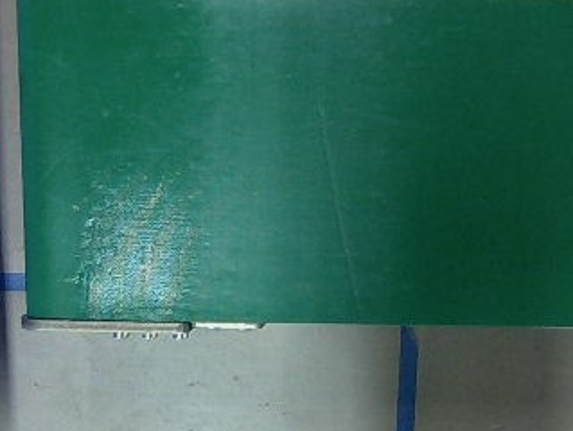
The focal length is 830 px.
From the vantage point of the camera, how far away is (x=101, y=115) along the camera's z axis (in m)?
0.390

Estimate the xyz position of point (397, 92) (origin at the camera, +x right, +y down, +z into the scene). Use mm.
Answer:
(51, -56, 379)

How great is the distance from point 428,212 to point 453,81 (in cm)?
6.0

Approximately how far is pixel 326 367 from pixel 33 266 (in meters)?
0.159

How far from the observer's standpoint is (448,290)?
381 mm

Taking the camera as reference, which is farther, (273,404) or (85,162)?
(273,404)

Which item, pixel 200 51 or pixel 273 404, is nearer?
pixel 200 51

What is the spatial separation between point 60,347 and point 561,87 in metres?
0.293

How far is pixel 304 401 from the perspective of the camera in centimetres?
45.0

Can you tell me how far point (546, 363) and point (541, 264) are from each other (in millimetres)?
88

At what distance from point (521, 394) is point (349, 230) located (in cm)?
14.6

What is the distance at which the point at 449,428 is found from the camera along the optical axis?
0.444 meters

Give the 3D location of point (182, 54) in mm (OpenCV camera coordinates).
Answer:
(-46, -72, 385)

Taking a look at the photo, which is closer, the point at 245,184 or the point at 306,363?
the point at 245,184

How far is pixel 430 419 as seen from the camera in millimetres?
445

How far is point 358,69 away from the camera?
0.380m

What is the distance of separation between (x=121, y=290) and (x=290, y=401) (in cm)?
11.8

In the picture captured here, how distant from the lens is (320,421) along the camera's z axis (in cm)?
45.0

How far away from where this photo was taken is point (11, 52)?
45.6 cm

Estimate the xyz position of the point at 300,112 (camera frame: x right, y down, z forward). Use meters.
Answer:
(0.007, -0.047, 0.383)

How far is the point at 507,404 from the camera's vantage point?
1.448 feet
